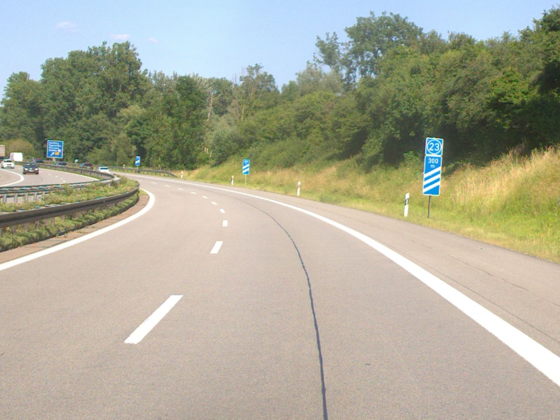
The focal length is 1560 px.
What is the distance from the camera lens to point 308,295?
20556 millimetres

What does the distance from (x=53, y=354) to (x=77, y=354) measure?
21 cm

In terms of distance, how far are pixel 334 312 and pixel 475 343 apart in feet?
12.0

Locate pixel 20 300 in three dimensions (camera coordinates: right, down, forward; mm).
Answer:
(-3311, 1145, 20010)

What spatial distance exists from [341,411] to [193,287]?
11939mm

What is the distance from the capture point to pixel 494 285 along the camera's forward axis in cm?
2217

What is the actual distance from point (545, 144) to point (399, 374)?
61.9 m

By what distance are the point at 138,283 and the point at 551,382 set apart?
1215 centimetres

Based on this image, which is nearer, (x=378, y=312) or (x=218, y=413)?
(x=218, y=413)

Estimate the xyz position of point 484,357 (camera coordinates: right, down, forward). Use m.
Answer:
(1.75, 1.26, 13.32)

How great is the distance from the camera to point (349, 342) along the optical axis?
1468 cm

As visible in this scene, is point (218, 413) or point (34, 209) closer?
point (218, 413)

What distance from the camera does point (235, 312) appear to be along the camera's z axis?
1809 cm

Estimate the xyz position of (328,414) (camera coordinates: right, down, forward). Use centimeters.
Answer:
(32, 133, 1024)

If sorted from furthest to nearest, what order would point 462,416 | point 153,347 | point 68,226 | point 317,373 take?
point 68,226, point 153,347, point 317,373, point 462,416

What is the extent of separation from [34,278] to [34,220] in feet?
35.2

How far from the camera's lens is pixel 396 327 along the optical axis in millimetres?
16105

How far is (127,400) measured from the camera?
10816mm

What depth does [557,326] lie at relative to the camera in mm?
16050

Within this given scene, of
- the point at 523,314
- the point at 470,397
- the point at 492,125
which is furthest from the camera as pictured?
the point at 492,125

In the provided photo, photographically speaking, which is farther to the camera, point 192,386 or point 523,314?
point 523,314

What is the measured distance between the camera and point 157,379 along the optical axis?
12.1m

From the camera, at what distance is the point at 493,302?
1911 cm
